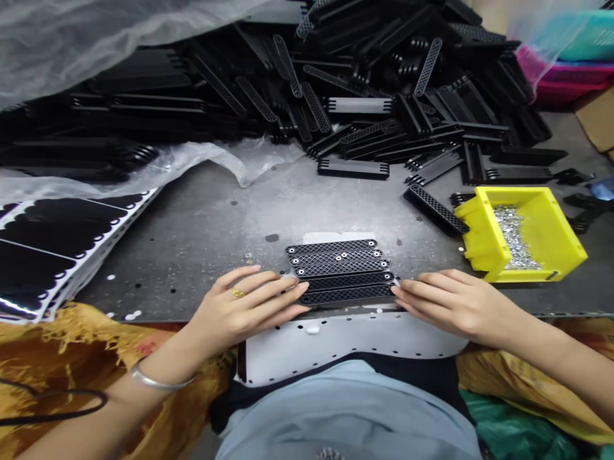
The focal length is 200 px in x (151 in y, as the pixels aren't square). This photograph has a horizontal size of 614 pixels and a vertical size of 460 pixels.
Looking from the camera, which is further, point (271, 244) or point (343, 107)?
point (343, 107)

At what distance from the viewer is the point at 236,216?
359 millimetres

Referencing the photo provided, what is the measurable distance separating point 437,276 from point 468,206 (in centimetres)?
19.4

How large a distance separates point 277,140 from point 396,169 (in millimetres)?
246

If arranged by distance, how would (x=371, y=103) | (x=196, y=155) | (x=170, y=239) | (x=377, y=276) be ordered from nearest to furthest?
(x=377, y=276), (x=196, y=155), (x=170, y=239), (x=371, y=103)

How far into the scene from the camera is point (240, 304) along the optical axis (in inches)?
8.54

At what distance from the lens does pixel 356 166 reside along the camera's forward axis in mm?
365

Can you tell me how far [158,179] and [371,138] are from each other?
0.36m

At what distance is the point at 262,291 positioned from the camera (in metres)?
0.22

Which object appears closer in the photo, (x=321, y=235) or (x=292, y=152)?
(x=321, y=235)

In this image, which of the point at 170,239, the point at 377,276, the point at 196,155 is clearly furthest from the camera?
the point at 170,239

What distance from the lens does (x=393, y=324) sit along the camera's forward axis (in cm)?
27.1

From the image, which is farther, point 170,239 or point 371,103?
point 371,103

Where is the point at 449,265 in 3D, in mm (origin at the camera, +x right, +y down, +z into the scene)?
(231, 75, 302)

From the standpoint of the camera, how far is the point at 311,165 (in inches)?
15.58

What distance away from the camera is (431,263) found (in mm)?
305

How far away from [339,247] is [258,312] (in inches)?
5.73

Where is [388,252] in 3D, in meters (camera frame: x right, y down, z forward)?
(0.133, 0.048, 0.317)

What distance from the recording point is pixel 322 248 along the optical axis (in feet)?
0.95

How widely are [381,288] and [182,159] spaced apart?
0.38 meters

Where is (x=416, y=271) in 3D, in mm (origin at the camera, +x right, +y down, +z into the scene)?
(174, 86, 302)

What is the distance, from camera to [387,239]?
0.33 meters

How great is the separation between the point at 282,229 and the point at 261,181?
13.2cm
